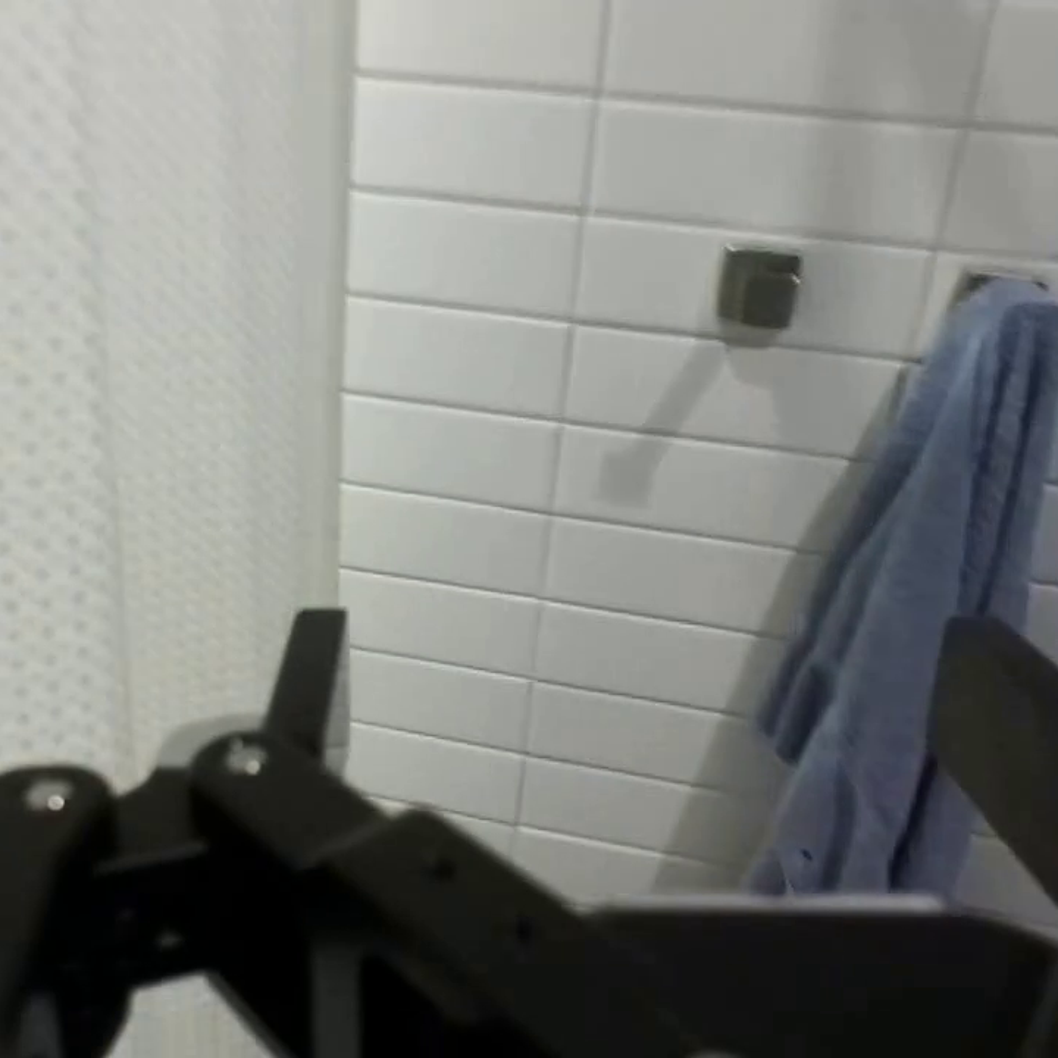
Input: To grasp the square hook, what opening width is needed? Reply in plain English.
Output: 6.1 cm
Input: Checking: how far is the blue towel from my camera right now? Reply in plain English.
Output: I'd say 78.6 cm.
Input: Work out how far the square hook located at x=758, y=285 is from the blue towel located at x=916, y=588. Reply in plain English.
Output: Around 25.7 cm.
